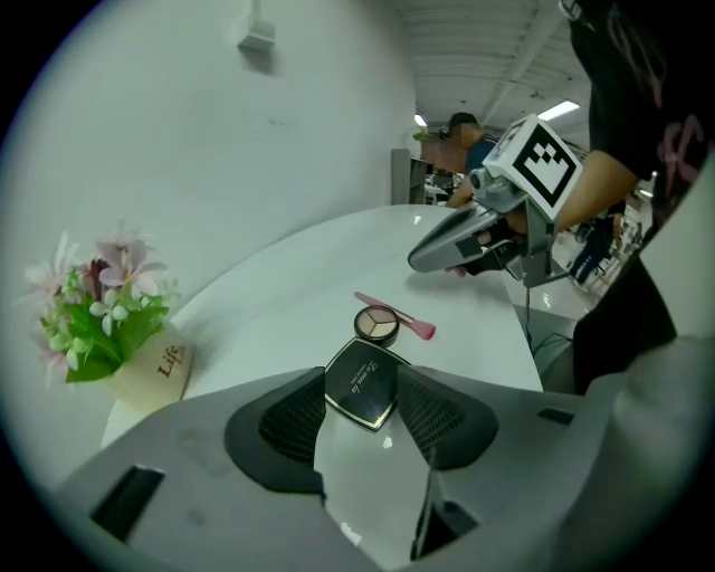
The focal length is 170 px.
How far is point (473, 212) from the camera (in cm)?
15.1
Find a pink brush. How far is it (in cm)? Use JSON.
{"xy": [426, 331], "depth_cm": 17.2}
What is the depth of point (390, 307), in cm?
20.5
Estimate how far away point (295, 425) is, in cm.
6.1
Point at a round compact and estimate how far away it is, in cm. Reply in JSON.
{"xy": [375, 322], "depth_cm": 17.6}
